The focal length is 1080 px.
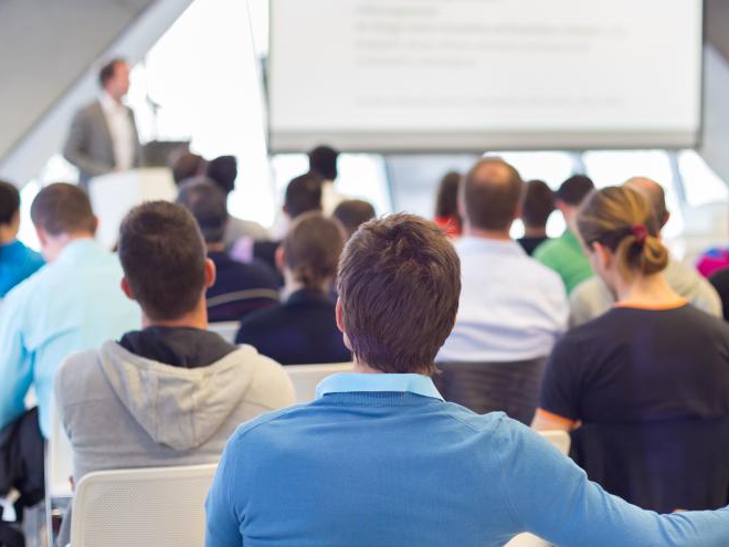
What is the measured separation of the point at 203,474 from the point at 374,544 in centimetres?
60

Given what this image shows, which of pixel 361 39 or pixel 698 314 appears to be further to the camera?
pixel 361 39

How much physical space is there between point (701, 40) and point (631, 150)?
2.75 ft

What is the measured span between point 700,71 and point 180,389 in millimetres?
5706

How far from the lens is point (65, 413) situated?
2.13 meters

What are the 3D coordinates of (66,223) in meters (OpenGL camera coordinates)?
(-0.93, 0.15, -3.36)

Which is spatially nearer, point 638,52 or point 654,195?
point 654,195

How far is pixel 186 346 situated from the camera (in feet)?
7.00

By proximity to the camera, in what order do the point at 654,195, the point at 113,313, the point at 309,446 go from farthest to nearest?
the point at 654,195, the point at 113,313, the point at 309,446

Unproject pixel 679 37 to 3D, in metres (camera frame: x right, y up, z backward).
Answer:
(2.02, 1.52, -6.90)

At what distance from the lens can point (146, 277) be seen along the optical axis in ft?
7.26

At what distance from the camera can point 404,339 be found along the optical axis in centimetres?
138

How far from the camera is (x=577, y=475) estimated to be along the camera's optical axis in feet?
4.48

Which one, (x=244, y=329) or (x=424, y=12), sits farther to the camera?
(x=424, y=12)

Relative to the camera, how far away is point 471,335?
3222mm

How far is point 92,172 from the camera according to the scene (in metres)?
6.89

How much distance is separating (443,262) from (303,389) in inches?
61.0

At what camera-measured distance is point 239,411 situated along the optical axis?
215cm

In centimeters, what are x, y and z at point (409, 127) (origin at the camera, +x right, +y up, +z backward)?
(27, 89, -660)

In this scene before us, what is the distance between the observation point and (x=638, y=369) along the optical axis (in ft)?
7.77

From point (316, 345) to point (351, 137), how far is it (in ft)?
11.2

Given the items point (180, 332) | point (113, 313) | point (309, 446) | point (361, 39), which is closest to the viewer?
point (309, 446)

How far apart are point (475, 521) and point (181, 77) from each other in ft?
36.4
